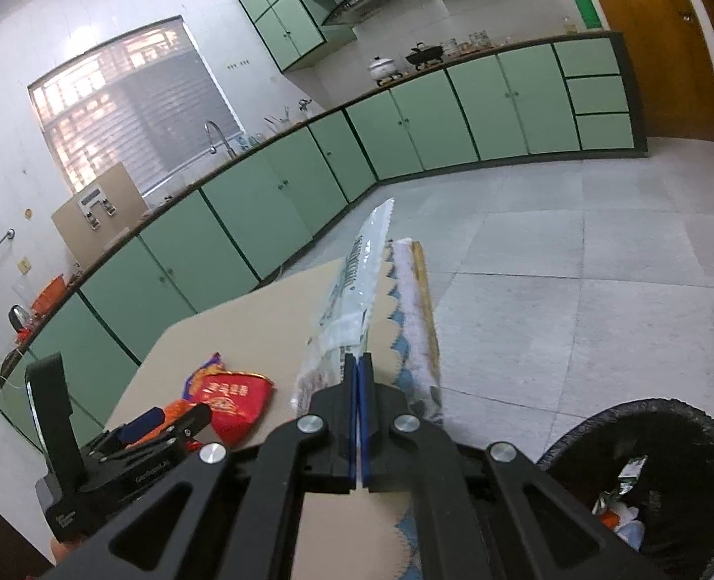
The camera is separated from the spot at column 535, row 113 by 1332 mm.
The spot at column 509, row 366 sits 703 mm from the camera.
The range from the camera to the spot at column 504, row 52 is 1174 mm.
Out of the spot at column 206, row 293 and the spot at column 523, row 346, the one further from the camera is the spot at column 206, row 293.
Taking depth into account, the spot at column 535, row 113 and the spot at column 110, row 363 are 2622 mm apart.
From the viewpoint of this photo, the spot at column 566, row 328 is 690 mm away.
